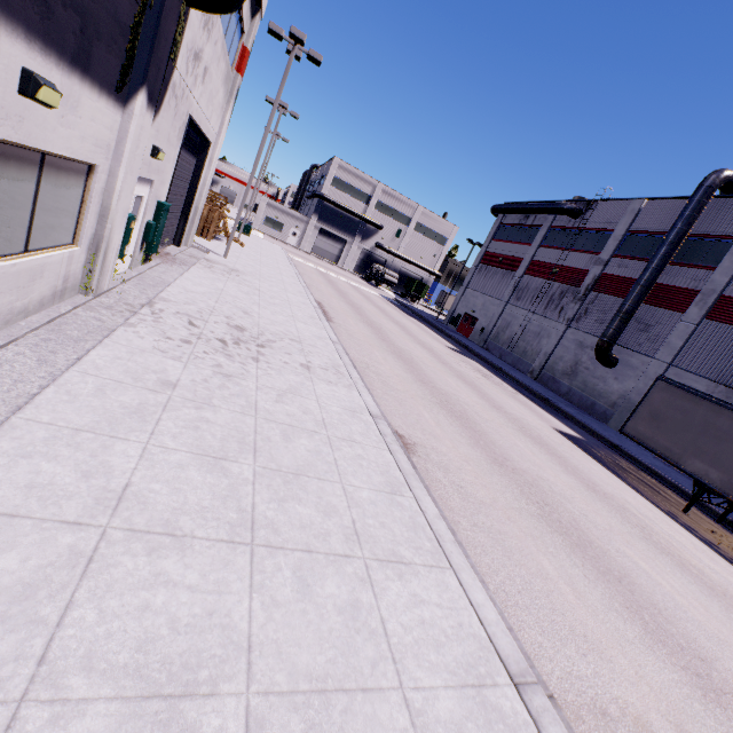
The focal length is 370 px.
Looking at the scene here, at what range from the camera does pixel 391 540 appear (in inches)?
179

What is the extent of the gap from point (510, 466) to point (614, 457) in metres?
10.3

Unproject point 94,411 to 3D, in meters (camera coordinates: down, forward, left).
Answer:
(0.54, 4.34, 3.22)

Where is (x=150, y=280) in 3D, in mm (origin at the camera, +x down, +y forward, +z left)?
(-2457, 10414, 6135)

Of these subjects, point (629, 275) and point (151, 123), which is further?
point (629, 275)

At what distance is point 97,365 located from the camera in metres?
5.22

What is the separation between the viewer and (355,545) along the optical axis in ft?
13.8

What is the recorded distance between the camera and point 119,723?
210cm

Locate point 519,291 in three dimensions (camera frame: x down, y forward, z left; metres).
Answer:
(-7.13, 34.81, -14.52)

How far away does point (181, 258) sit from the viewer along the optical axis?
48.5ft

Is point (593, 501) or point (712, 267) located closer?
point (593, 501)

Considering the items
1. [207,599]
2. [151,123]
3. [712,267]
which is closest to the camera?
[207,599]

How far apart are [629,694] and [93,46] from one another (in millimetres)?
10664

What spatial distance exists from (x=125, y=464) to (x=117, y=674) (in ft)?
6.62

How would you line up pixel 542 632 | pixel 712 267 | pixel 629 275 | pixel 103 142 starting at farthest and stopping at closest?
pixel 629 275 > pixel 712 267 > pixel 103 142 > pixel 542 632

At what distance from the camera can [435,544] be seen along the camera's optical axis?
15.9ft

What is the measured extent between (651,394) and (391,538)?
1555cm

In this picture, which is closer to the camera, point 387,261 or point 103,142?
point 103,142

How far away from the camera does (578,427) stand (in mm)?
19734

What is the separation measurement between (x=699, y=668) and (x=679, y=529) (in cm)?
727

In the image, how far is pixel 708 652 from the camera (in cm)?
579

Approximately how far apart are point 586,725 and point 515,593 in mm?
1458

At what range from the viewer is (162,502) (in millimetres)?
3596
